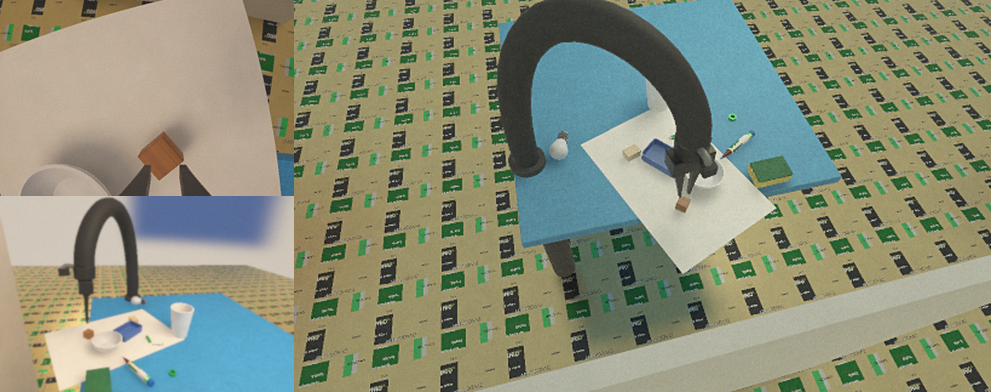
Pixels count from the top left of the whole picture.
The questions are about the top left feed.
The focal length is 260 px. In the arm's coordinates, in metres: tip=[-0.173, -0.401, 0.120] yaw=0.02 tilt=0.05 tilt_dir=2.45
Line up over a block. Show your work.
Block: at (161, 155)
Where the gripper would land: (166, 157)
Error right in the picture ≈ -0.005 m
Error up in the picture ≈ 0.002 m
Picture right, in the arm's axes = (cos(yaw), sin(yaw)) = (cos(0.02), sin(0.02)) = (1.000, 0.020)
Picture up, in the arm's axes = (-sin(yaw), cos(yaw)) = (-0.020, 1.000)
Move = error right × picture right + error up × picture up = -0.005 × (1.000, 0.020) + 0.002 × (-0.020, 1.000) = (-0.005, 0.002) m
Target = tip + move = (-0.173, -0.401) + (-0.005, 0.002) = (-0.178, -0.399) m
Distance to move = √((-0.005)² + 0.002²) = 0.005 m
Lined up before moving (within 0.02 m)? 0.005 < 0.02, so yes
